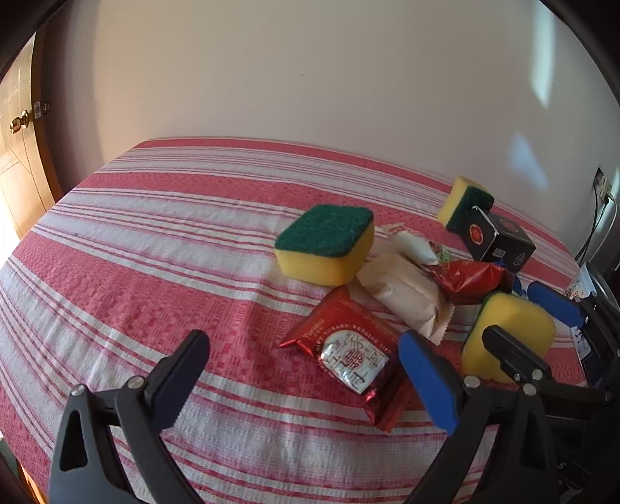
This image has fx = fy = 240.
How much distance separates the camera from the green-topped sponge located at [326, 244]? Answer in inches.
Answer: 6.2
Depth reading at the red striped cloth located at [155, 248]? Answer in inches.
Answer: 6.9
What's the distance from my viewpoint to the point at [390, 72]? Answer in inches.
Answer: 10.9
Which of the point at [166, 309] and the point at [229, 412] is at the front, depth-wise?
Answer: point at [229, 412]
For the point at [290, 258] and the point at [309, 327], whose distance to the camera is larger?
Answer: point at [290, 258]
